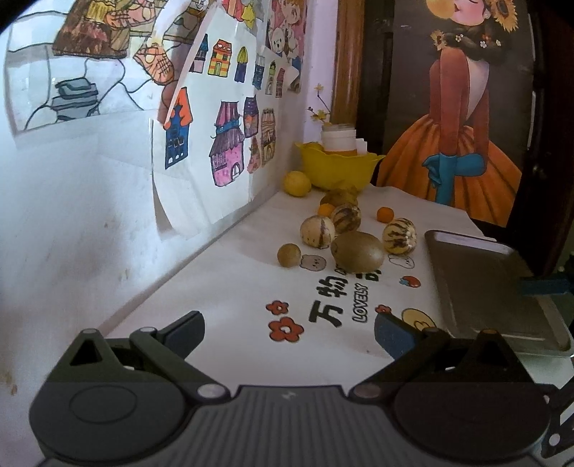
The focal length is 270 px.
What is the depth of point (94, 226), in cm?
16.5
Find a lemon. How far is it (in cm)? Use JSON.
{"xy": [297, 183], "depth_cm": 54.7}
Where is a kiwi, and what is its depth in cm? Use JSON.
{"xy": [356, 250], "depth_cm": 29.9}
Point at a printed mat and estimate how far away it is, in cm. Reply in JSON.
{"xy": [250, 283], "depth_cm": 28.3}
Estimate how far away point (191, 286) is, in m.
0.262
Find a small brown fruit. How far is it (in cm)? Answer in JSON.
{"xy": [288, 255], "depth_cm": 31.2}
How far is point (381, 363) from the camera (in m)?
0.197
